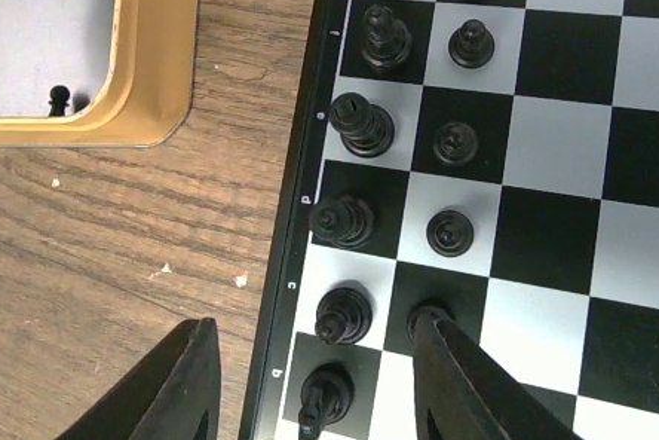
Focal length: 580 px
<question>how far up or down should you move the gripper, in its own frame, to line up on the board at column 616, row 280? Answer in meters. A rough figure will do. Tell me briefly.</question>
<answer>It's 0.05 m down.</answer>
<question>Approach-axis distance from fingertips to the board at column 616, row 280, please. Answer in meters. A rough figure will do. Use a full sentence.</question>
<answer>Depth-wise, along the approach, the board lies in front of the fingers by 0.08 m.</answer>
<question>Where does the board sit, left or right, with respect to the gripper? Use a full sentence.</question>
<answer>In this image, the board sits on the gripper's right.</answer>
